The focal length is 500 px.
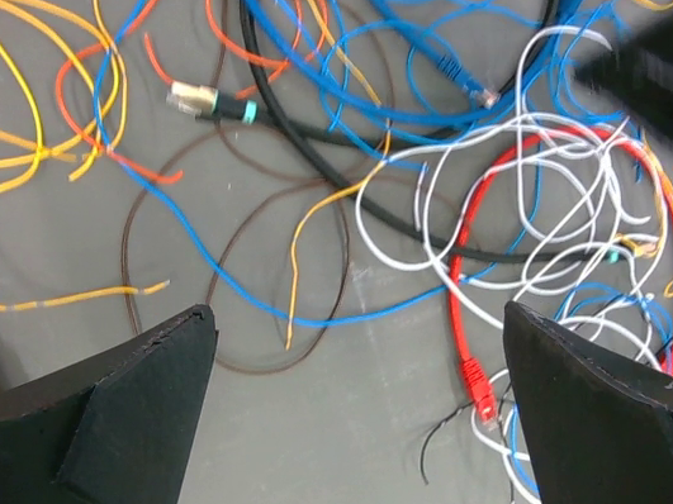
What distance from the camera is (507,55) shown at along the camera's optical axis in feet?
1.054

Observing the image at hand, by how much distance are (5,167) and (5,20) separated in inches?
2.79

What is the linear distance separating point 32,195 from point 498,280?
0.868 feet

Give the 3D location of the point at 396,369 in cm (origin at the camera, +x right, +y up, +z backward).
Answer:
(3.6, -7.0, -29.3)

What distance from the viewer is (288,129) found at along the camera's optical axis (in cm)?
27.0

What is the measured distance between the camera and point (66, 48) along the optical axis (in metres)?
0.244

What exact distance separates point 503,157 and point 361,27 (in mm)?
119

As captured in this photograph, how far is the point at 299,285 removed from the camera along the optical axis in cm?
27.8

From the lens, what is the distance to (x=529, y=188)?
0.322 meters

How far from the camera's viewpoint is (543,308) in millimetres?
322

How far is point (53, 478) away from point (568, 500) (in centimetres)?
9.6

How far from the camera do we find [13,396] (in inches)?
3.25

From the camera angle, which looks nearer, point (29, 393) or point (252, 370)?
point (29, 393)

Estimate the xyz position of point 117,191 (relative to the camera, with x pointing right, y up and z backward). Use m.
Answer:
(-0.111, 0.030, -0.253)

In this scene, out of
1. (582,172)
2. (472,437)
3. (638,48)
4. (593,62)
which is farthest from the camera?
(582,172)

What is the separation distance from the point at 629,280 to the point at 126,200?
329 millimetres

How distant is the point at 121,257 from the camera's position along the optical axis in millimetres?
253

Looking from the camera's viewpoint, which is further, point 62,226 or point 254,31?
point 254,31

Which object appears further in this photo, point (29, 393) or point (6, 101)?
point (6, 101)

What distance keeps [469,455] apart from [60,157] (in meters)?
0.286

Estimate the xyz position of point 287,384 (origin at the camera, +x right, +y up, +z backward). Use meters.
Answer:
(-0.027, -0.073, -0.275)

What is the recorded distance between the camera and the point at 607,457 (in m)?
0.084

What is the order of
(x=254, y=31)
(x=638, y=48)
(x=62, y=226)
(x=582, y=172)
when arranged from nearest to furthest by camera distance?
(x=638, y=48) → (x=62, y=226) → (x=254, y=31) → (x=582, y=172)
